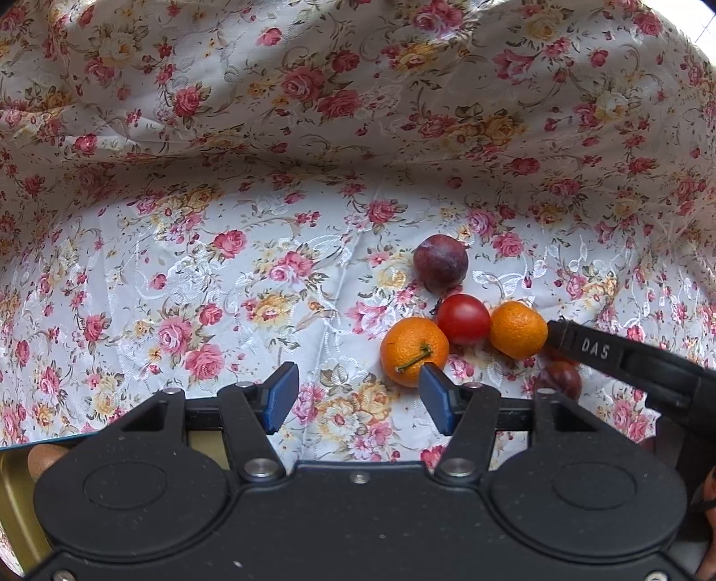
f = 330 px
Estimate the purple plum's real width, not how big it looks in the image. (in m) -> Something like 0.040 m.
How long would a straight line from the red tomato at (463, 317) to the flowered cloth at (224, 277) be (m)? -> Somewhere around 0.169 m.
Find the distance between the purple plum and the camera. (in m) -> The camera is 0.217 m from the purple plum.
